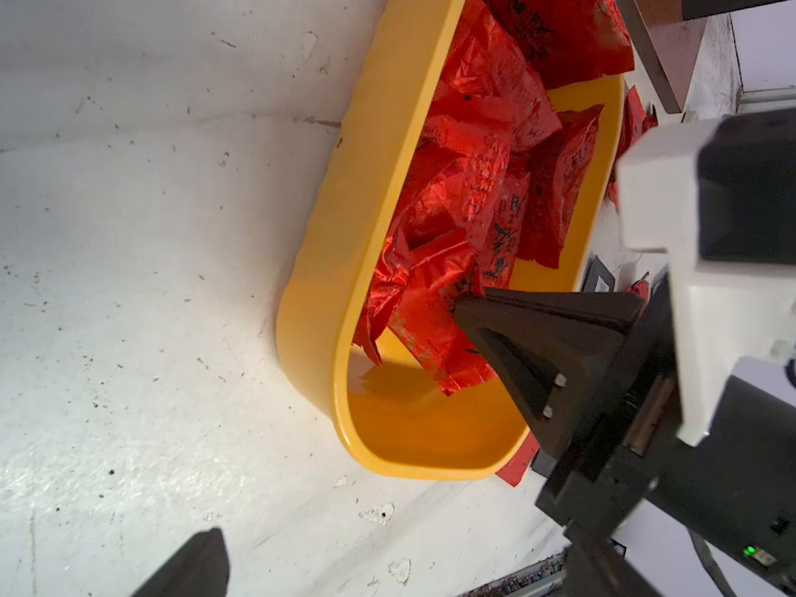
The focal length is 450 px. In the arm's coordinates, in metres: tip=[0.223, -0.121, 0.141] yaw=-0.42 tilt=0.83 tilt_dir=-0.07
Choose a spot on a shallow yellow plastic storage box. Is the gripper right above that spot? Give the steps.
Shallow yellow plastic storage box: at (464, 450)
Going straight down, the gripper lands at: (179, 389)
Error right in the image ≈ 0.123 m
Error up in the image ≈ -0.055 m
Image right, in the arm's axes = (cos(yaw), sin(yaw)) = (cos(-0.42), sin(-0.42)) = (0.913, -0.408)
Image up, in the arm's axes = (-sin(yaw), cos(yaw)) = (0.408, 0.913)
Move = error right * image right + error up * image up = 0.123 * (0.913, -0.408) + (-0.055) * (0.408, 0.913) = (0.090, -0.100) m
Target = tip + move = (0.223, -0.121) + (0.090, -0.100) = (0.313, -0.221) m
Distance to move = sqrt(0.090^2 + (-0.100)^2) = 0.135 m
Lined up (within 0.02 m)? 0.135 >= 0.02, so no
